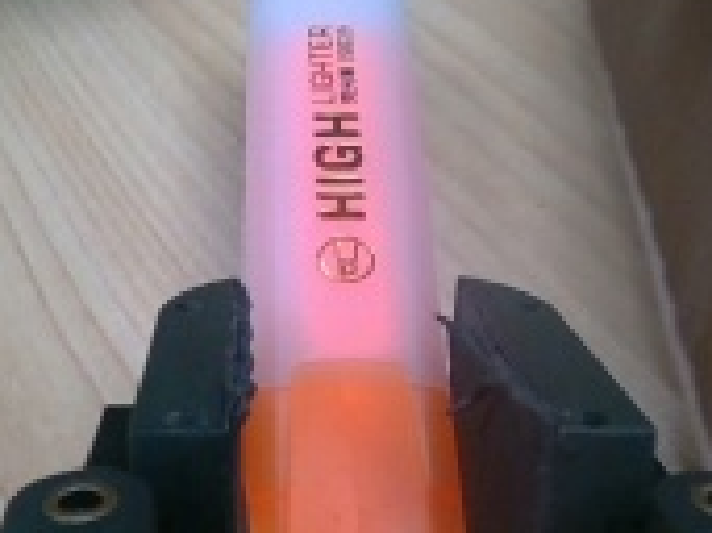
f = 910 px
At what distance from the camera does the spot at pixel column 393, row 460 appear? Measure in cm.
Answer:
It's about 9.0 cm away.
Can the camera see the translucent pinkish cap right now?
Answer:
Yes
